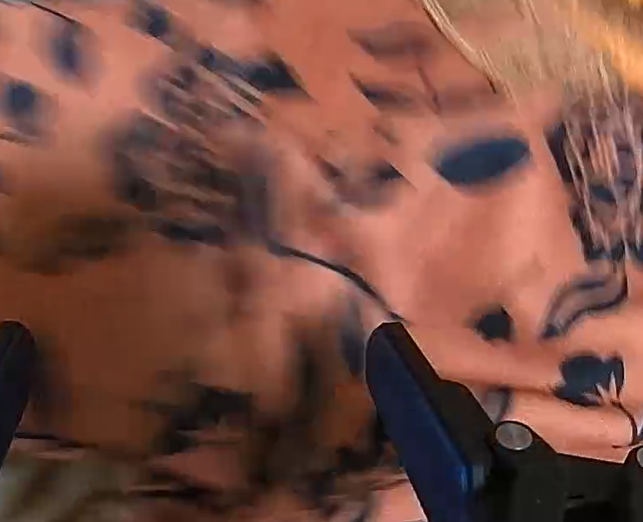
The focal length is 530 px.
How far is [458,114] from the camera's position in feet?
0.63

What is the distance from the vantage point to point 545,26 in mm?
203

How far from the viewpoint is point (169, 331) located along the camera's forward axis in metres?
0.17

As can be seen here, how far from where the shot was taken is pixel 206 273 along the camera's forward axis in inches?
6.74

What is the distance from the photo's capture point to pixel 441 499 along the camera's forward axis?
83 millimetres

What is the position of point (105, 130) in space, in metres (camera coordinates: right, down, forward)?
(-0.077, -0.046, 0.174)

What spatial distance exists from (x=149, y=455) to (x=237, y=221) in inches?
3.27

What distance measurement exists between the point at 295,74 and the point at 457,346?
0.12 m

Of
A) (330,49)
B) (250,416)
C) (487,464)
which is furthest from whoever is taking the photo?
(330,49)

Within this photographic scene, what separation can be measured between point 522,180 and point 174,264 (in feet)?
0.42

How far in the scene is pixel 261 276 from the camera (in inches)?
6.78

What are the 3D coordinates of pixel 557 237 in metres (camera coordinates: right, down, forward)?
(0.087, -0.006, 0.181)

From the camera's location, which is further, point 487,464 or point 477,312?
point 477,312

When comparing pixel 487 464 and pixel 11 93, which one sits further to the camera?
pixel 11 93

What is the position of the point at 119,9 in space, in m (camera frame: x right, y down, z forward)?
(-0.082, -0.106, 0.194)

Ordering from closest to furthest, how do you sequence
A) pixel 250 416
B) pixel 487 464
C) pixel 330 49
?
pixel 487 464
pixel 250 416
pixel 330 49

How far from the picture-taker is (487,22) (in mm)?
203

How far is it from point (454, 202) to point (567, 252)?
48 millimetres

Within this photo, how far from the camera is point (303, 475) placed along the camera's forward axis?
156mm

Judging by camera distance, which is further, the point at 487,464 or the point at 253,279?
the point at 253,279

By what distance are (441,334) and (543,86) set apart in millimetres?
108

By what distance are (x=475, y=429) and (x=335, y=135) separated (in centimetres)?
12.7

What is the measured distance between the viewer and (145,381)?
161 mm
